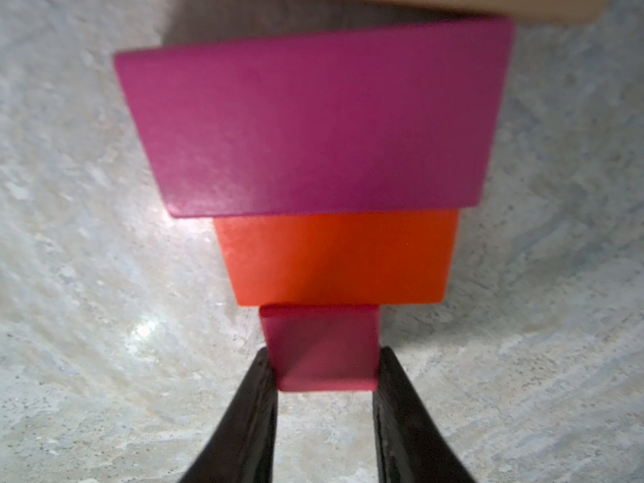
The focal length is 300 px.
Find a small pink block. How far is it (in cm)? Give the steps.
Location: (320, 349)
Edge pixels: (267, 348), (380, 348)
Size in the image = 380 − 267 = 113 px
True size ≈ 3.1 cm
Depth = focal length × true size / size in the image = 300 × 3.1 / 113 = 8.2 cm
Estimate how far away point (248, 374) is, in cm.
8.0
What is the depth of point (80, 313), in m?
0.09
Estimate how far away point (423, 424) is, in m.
0.07
